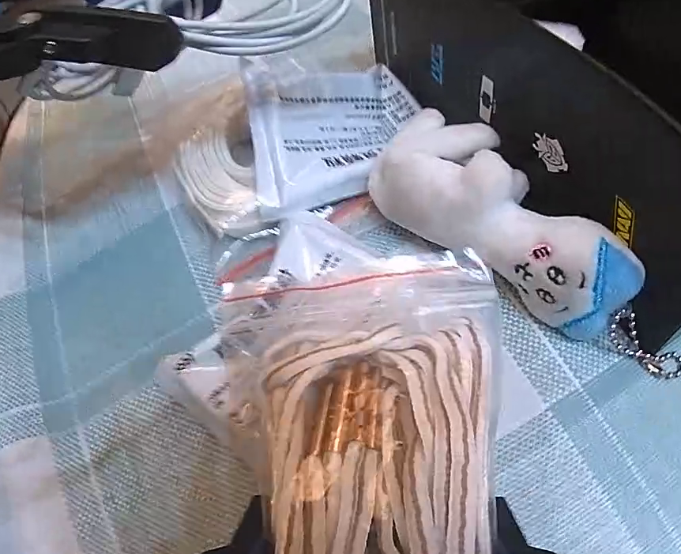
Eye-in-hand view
Comparing the point at (x=41, y=450) with the point at (x=652, y=197), the object at greater depth is the point at (x=41, y=450).
Comparing the point at (x=87, y=295) with the point at (x=68, y=105), the object at greater depth is the point at (x=68, y=105).
Comparing the point at (x=10, y=393) with the point at (x=557, y=251), the object at greater depth is the point at (x=10, y=393).
The estimated depth of the point at (x=16, y=175) from the camera is 24.7 cm.
The distance separating the point at (x=16, y=175) and the point at (x=10, y=393) is roughly 15.5 cm.
Measured in 3D, the distance from the point at (x=41, y=450) to the point at (x=68, y=105) is 23.9 cm.
